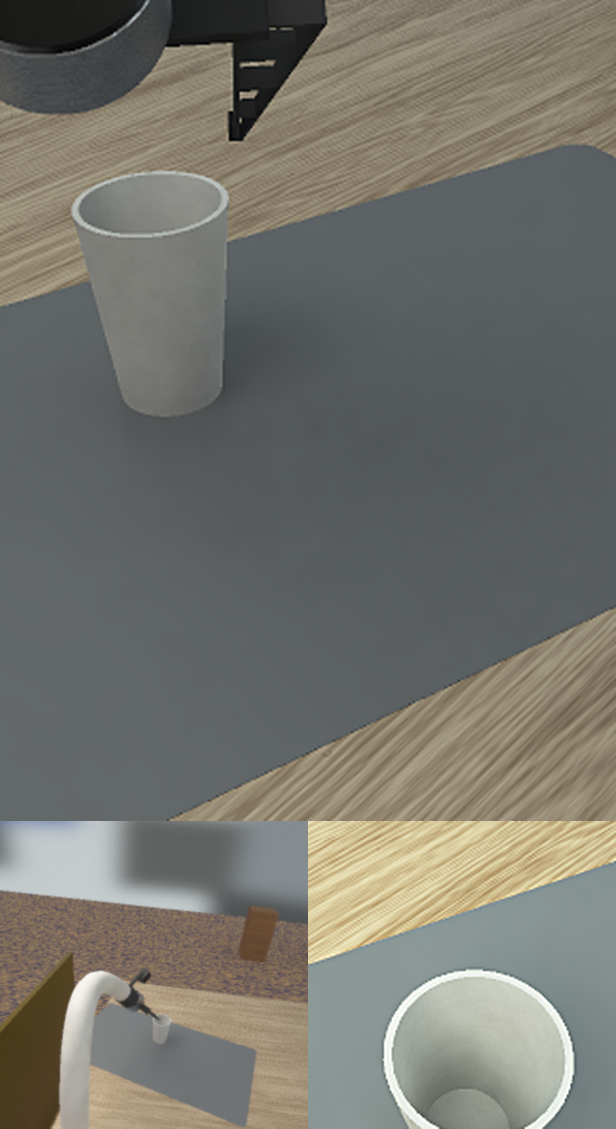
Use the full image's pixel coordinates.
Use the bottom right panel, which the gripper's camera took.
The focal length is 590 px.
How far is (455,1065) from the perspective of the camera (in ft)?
0.963

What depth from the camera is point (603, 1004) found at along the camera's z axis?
13.75 inches

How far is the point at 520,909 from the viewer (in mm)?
384

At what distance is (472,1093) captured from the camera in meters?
0.313

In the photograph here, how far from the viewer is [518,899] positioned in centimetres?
38.8

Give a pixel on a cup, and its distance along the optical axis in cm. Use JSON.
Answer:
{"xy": [476, 1071], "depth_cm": 29.9}

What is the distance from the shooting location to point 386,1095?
1.034ft
